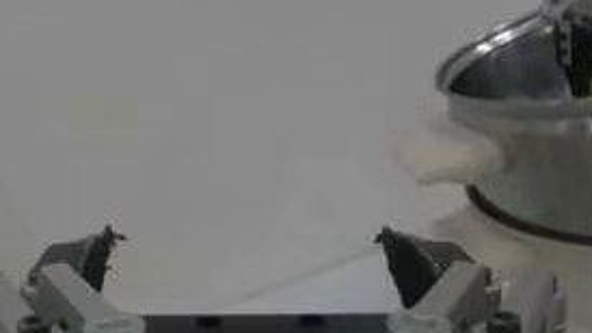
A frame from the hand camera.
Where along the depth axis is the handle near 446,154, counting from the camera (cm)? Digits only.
39.0
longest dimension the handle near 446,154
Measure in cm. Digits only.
6.1
